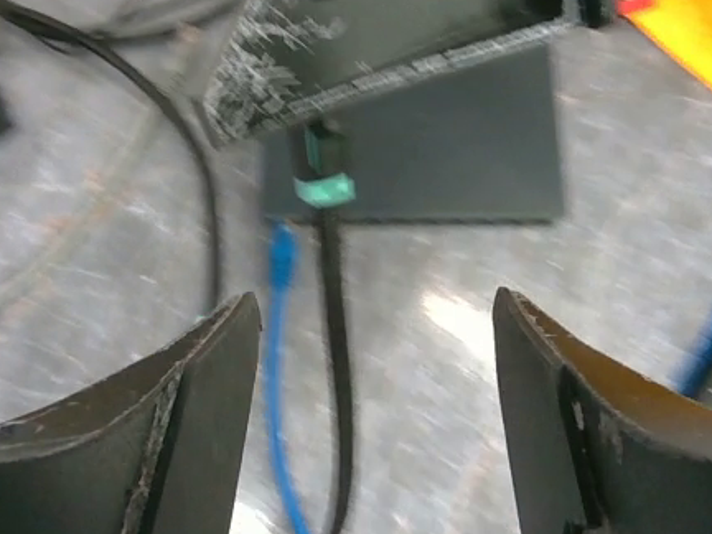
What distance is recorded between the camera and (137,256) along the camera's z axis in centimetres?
33.8

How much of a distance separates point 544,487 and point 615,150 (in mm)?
302

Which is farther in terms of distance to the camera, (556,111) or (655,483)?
(556,111)

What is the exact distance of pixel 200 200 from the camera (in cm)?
34.5

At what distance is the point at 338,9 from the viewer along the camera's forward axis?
0.13 meters

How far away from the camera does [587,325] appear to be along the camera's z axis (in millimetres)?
343

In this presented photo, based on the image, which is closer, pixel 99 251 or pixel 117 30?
pixel 99 251

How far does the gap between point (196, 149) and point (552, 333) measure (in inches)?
10.71

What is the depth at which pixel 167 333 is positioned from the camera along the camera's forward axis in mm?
332

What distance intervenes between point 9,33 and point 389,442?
0.30m

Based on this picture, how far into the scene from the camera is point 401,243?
34.6 centimetres

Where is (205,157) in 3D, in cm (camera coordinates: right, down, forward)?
(-8.1, -5.9, 34.8)

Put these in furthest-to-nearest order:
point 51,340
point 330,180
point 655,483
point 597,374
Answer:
1. point 51,340
2. point 330,180
3. point 597,374
4. point 655,483

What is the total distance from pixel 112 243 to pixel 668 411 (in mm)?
308

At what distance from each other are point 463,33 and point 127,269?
0.819 feet

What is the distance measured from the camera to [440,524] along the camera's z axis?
0.32 metres

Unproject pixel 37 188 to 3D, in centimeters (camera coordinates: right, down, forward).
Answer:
(-16.7, -4.1, 34.2)

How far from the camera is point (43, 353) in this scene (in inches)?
12.89

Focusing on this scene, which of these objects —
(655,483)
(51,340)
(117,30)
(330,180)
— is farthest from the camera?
(117,30)

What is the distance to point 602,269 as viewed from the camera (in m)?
0.35

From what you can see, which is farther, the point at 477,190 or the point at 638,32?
the point at 638,32

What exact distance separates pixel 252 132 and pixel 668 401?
0.10m

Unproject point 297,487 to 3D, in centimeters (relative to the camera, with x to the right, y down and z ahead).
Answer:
(-2.8, 10.7, 32.2)
